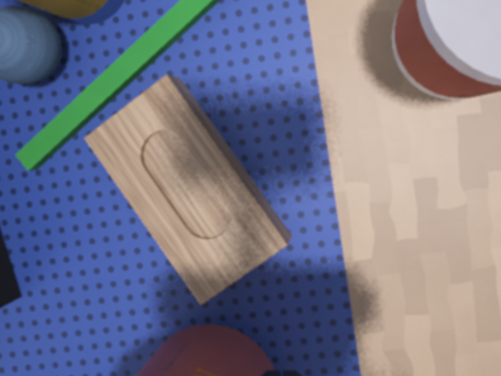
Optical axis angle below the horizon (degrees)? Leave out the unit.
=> 77
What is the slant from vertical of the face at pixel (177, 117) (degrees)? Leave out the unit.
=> 90
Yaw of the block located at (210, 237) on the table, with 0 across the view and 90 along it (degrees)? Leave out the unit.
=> 54
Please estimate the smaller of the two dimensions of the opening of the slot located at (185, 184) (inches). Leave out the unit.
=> 1
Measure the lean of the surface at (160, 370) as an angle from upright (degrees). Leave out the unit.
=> 0
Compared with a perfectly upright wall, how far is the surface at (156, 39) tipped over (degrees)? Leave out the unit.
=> 89
